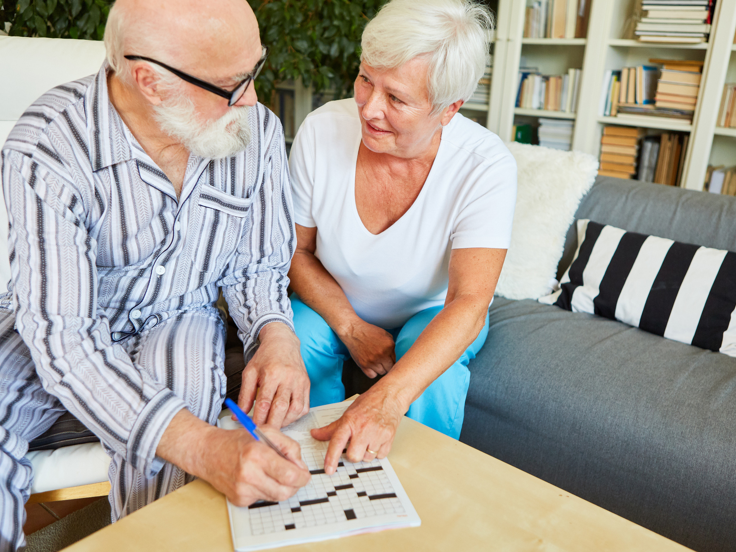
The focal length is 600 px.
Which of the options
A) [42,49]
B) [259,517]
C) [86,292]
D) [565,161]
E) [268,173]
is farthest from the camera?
[565,161]

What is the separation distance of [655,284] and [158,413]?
52.9 inches

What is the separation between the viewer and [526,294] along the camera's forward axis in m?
1.82

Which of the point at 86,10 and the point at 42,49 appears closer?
the point at 42,49

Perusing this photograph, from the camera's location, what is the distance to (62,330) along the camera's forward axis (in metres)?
0.87

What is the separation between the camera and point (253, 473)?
0.72 m

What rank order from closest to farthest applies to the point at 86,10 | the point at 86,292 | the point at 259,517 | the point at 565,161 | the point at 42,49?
the point at 259,517, the point at 86,292, the point at 42,49, the point at 565,161, the point at 86,10

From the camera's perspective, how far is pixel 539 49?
3.06m

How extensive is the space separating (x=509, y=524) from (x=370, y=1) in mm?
2376

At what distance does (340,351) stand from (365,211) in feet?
1.14

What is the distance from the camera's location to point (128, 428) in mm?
831

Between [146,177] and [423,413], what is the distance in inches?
26.6

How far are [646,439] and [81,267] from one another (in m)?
1.13

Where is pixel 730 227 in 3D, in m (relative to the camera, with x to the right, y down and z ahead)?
(1.00, -0.14, 1.66)

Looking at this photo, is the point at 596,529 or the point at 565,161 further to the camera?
the point at 565,161

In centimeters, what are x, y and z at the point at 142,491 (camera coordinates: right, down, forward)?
(-34, 33, 92)

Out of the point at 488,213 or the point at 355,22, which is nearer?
the point at 488,213

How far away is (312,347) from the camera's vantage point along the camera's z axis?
136 centimetres

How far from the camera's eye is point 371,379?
1523mm

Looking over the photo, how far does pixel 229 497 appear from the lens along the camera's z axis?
733mm

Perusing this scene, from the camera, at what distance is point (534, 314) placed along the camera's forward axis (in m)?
1.71

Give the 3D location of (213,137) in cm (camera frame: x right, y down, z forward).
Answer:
(-25, -22, 97)

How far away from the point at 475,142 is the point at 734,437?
31.5 inches
